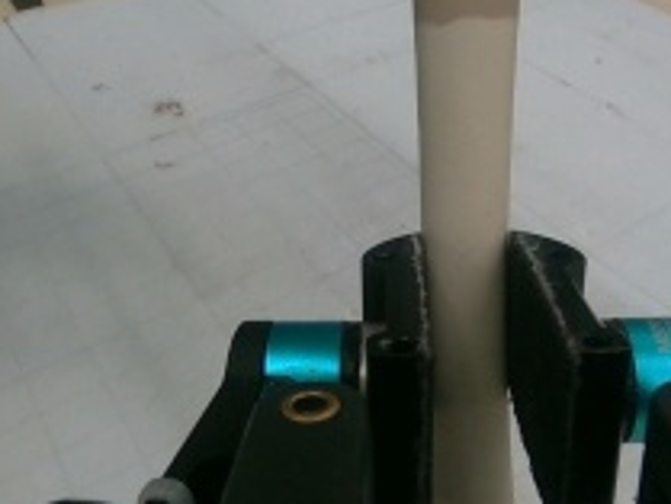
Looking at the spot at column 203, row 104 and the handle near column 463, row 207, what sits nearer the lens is the handle near column 463, row 207.
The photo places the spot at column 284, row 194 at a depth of 0.34 meters.
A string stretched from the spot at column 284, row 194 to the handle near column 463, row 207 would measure 0.25 meters.
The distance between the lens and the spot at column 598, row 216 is 0.31 meters.
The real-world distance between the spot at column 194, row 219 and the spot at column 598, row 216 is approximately 0.19 meters.
